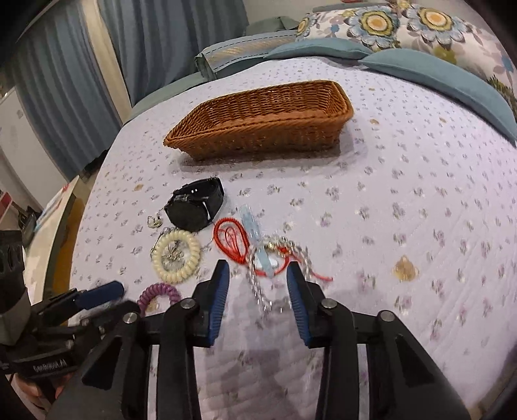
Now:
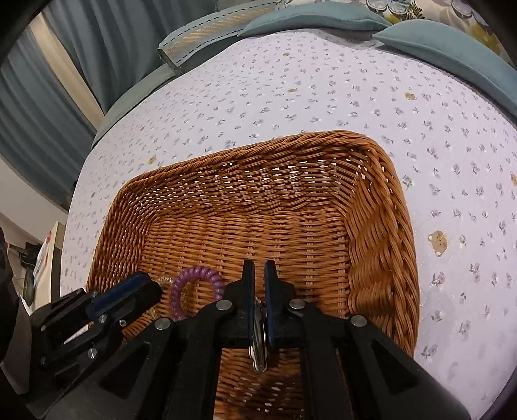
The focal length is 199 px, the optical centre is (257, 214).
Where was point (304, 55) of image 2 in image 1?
[311, 72]
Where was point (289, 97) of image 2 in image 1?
hidden
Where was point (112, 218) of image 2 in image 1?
[196, 111]
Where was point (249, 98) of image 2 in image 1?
hidden
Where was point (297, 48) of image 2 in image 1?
[307, 68]
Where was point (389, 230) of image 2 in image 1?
[335, 92]
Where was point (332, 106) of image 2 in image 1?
hidden
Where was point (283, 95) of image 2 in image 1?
hidden
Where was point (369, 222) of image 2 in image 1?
[331, 101]
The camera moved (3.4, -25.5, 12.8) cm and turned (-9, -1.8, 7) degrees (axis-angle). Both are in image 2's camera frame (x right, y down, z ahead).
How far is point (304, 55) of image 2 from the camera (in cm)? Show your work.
Match in image 1: (311, 72)
Lens distortion: too large to triangulate
Estimated depth ≈ 36.8 cm
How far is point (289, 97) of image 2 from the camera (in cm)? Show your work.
Match in image 1: hidden, so can't triangulate
Estimated depth ≈ 29.1 cm
